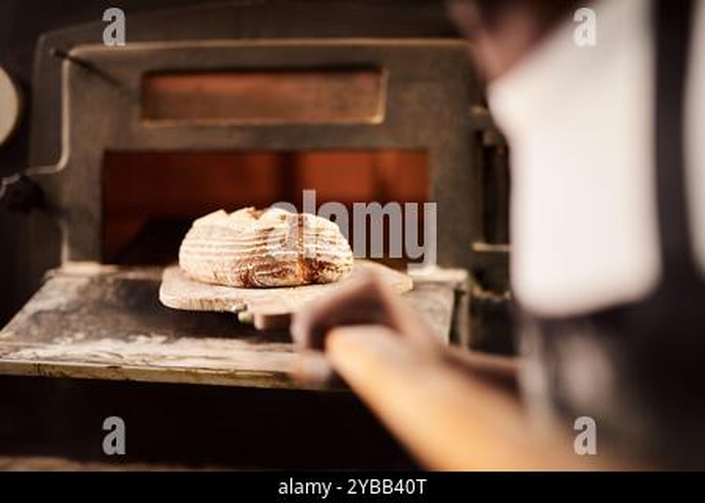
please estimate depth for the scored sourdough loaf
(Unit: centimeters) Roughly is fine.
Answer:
Approx. 172 centimeters.
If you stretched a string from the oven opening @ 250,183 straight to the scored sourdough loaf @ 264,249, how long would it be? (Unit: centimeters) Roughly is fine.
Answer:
Approx. 101 centimeters.
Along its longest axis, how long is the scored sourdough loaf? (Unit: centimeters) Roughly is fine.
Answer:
Approx. 23 centimeters.
